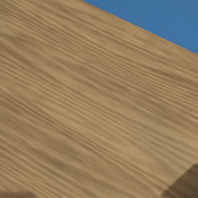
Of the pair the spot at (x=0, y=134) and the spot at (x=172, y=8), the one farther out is the spot at (x=172, y=8).
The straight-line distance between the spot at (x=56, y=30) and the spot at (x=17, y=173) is 107 millimetres.
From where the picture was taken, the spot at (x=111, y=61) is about 252 millimetres away.
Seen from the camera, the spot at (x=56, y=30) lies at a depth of 263 millimetres.
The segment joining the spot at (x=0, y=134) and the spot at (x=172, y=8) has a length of 158 millimetres.
